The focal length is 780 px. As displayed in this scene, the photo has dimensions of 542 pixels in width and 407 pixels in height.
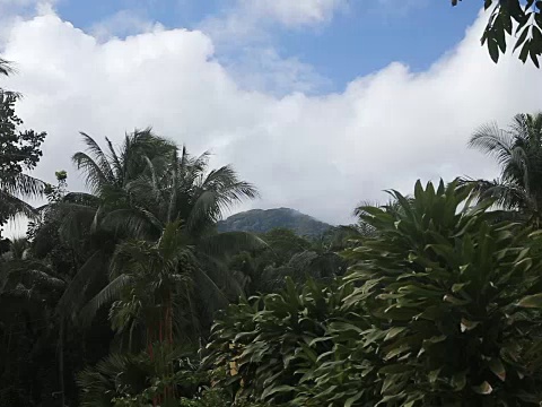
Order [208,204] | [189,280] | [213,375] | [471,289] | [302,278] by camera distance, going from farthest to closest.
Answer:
[302,278] > [208,204] > [189,280] > [213,375] > [471,289]

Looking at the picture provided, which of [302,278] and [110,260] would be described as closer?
[110,260]

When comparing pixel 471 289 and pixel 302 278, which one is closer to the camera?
pixel 471 289

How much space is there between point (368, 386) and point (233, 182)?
17.1 metres

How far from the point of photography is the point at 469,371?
475 cm

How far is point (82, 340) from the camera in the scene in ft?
89.1

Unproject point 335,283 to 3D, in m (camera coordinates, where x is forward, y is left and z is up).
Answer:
(7.47, -0.62, -0.76)

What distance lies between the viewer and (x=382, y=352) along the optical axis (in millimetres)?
5327

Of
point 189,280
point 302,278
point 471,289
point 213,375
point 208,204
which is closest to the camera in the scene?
point 471,289

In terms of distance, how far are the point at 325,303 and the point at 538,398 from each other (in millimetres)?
2833

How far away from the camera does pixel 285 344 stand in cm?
706

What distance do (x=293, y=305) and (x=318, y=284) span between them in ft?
1.34

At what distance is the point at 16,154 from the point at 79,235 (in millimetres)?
3764

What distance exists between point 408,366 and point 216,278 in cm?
1775

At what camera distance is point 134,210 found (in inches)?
853

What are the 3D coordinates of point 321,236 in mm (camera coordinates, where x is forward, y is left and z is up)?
(38559, -2477, -1642)

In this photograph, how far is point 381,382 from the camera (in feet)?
17.8

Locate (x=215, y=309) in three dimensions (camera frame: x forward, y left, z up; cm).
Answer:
(2121, 151, -286)

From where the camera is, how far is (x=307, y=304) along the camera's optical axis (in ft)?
23.6

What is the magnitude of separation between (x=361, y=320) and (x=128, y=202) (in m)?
16.3

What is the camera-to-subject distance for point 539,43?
3.20 meters

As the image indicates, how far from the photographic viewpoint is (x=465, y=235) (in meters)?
4.78

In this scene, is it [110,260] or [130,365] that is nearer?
[130,365]
